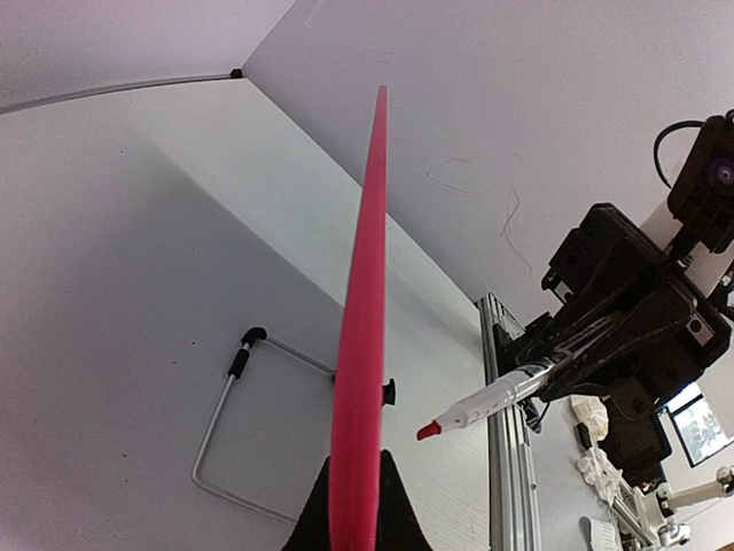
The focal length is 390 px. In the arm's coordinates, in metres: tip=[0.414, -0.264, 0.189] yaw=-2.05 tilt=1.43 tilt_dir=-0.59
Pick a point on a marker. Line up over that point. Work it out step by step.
Marker: at (523, 381)
Going straight down, the gripper lands at: (159, 545)
Gap right in the image ≈ 0.046 m
Gap up in the image ≈ 0.032 m
Image right, in the arm's axes = (cos(yaw), sin(yaw)) = (cos(-2.05), sin(-2.05)) = (-0.461, -0.887)
Image up, in the arm's axes = (-sin(yaw), cos(yaw)) = (0.887, -0.461)
Move = gap right * image right + gap up * image up = 0.046 * (-0.461, -0.887) + 0.032 * (0.887, -0.461) = (0.007, -0.056) m
Goal = tip + move = (0.414, -0.264) + (0.007, -0.056) = (0.421, -0.320) m
Distance to move = sqrt(0.007^2 + (-0.056)^2) = 0.056 m
Lined up before the move (within 0.02 m)? 0.056 >= 0.02, so no
